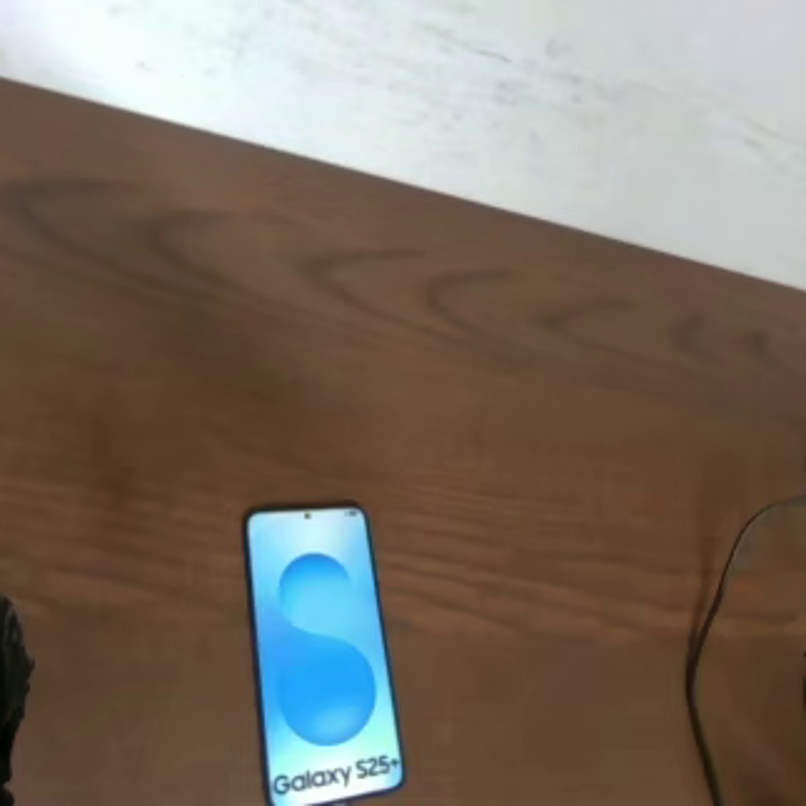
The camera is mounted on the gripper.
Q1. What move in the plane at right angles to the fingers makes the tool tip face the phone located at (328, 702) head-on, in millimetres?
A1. left: 55, down: 285

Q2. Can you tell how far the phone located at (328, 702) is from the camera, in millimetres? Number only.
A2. 434

